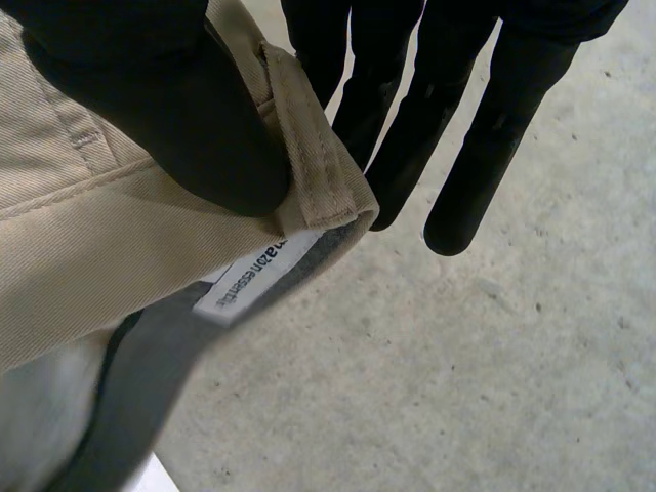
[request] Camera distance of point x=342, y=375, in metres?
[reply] 0.626 metres from the camera.
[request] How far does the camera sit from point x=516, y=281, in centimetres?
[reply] Close to 59.9 centimetres.
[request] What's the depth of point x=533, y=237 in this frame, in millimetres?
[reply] 608 millimetres.
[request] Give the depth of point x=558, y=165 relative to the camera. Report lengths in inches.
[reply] Point x=558, y=165 sits about 24.5 inches away.
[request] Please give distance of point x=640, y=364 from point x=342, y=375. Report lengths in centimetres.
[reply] I'd say 40.9 centimetres.
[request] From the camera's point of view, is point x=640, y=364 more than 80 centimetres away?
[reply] Nope.
